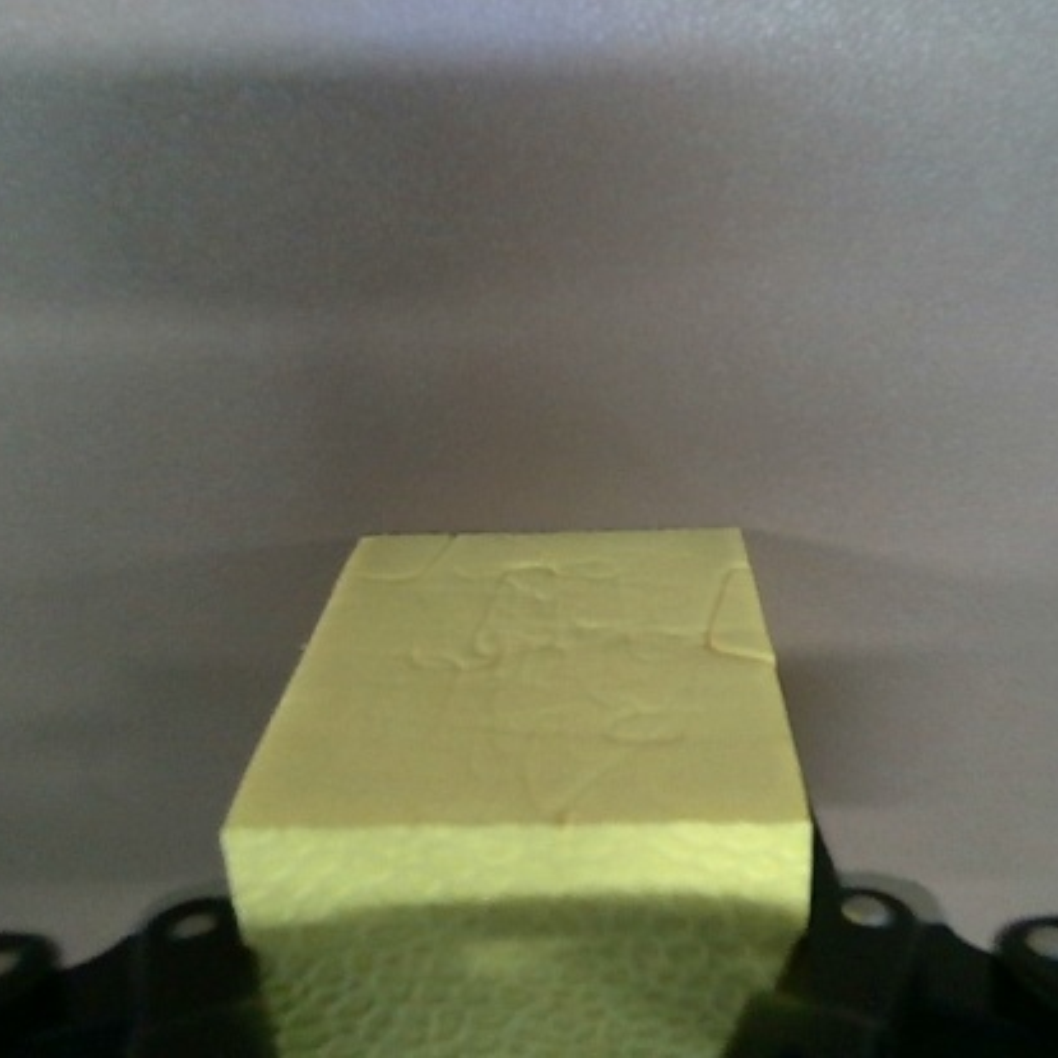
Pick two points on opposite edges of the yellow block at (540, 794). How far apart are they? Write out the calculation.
Real span ≈ 5.8 cm
Endpoints: (238, 794), (801, 794)
Apparent span = 801 − 238 = 563 px
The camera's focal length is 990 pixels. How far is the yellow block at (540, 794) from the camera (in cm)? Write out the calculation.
Depth = focal length × real span / apparent span = 990 × 5.8 / 563 = 10.2 cm
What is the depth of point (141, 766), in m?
0.169
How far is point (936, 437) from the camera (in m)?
0.145
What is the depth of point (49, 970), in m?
0.104
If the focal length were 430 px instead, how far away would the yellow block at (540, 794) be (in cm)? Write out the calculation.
Depth = focal length × real span / apparent span = 430 × 5.8 / 563 = 4.4 cm
